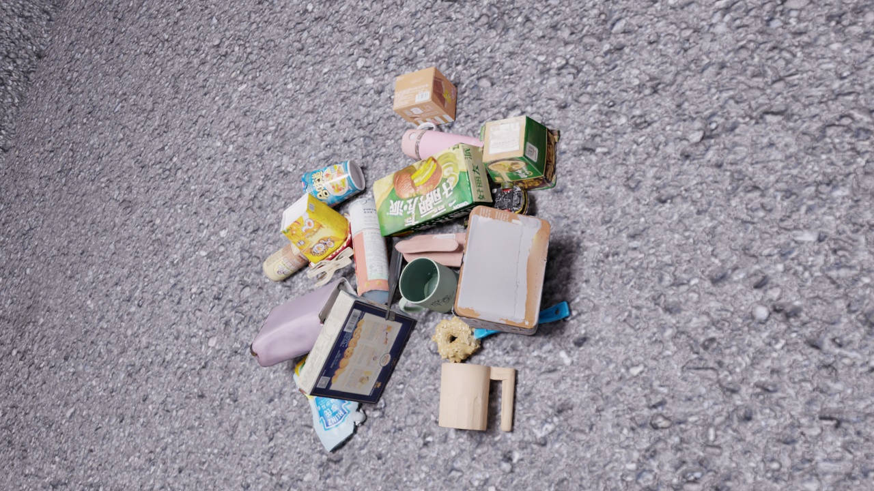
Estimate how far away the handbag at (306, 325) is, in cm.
123.7
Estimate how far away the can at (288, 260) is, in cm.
137.4
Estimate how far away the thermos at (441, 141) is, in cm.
122.6
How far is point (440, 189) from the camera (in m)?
1.143
